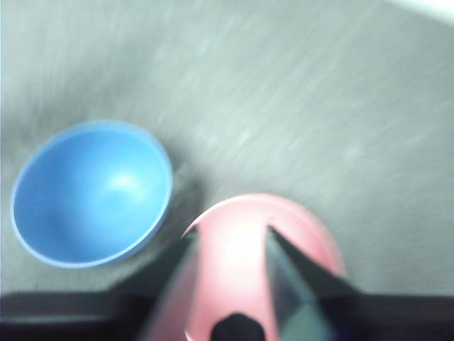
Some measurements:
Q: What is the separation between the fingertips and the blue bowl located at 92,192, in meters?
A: ~0.274 meters
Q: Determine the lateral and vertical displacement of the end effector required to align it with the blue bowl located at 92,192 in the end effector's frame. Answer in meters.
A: left by 0.156 meters and down by 0.081 meters
